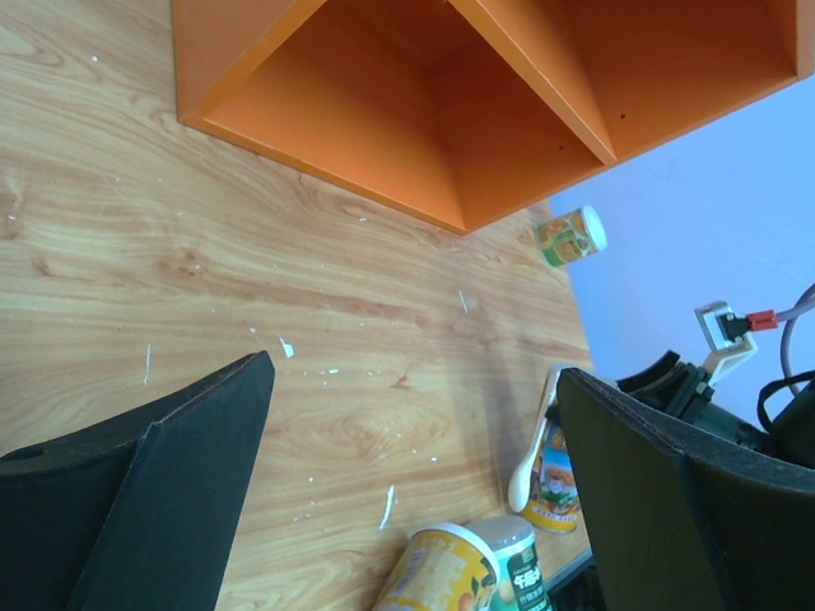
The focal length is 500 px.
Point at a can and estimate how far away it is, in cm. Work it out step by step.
Pixel: (448, 569)
Edges: (395, 567), (498, 567)
Size in the image = 498 − 395 = 103 px
Actual size ≈ 6.9 cm
Depth = focal length × actual size ÷ size in the image = 500 × 6.9 ÷ 103 = 33.5 cm
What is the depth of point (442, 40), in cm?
59.7
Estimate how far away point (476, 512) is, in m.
0.445
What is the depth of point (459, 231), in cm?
57.4
